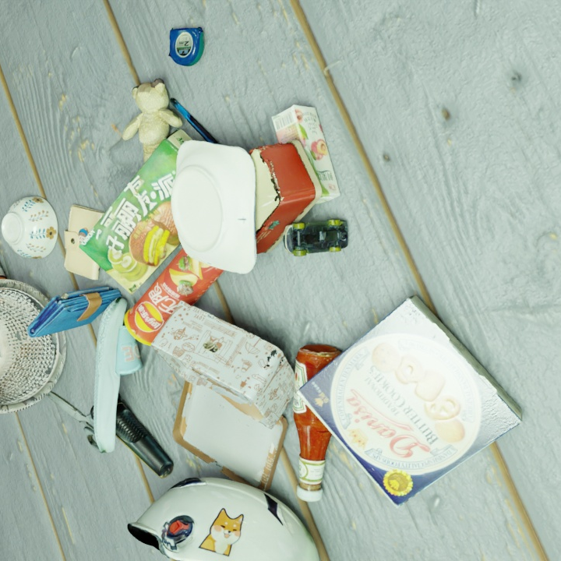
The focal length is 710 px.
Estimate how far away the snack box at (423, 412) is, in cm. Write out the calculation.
Edges: (355, 341), (461, 463)
Real span across the line of sight ≈ 18.9 cm
Apparent span = √((461 − 355)² + (463 − 341)²) = 162 px
Distance from the camera = focal length × real span ÷ apparent span = 710 × 18.9 ÷ 162 = 82.8 cm
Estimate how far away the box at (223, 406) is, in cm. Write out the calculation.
Edges: (152, 341), (287, 406)
Real span across the line of sight ≈ 21.1 cm
Apparent span = √((287 − 152)² + (406 − 341)²) = 150 px
Distance from the camera = focal length × real span ÷ apparent span = 710 × 21.1 ÷ 150 = 99.9 cm
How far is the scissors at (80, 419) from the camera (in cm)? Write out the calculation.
Edges: (50, 391), (104, 452)
Real span across the line of sight ≈ 14.5 cm
Apparent span = √((104 − 50)² + (452 − 391)²) = 81 px
Distance from the camera = focal length × real span ÷ apparent span = 710 × 14.5 ÷ 81 = 127.1 cm
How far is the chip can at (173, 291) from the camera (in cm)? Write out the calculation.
Edges: (202, 262), (136, 339)
Real span across the line of sight ≈ 15.0 cm
Apparent span = √((202 − 136)² + (339 − 262)²) = 101 px
Distance from the camera = focal length × real span ÷ apparent span = 710 × 15.0 ÷ 101 = 105.4 cm
